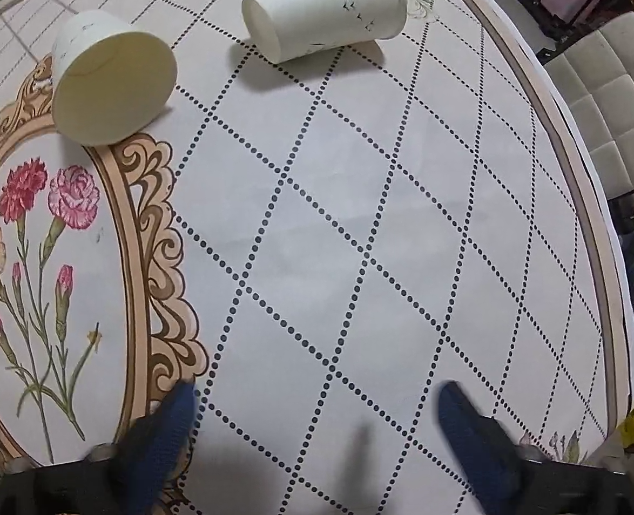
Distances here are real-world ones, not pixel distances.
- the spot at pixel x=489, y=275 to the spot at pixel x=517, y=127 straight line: 13.9 cm
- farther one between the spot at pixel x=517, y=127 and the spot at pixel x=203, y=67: the spot at pixel x=517, y=127
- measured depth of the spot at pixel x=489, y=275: 19.1 cm
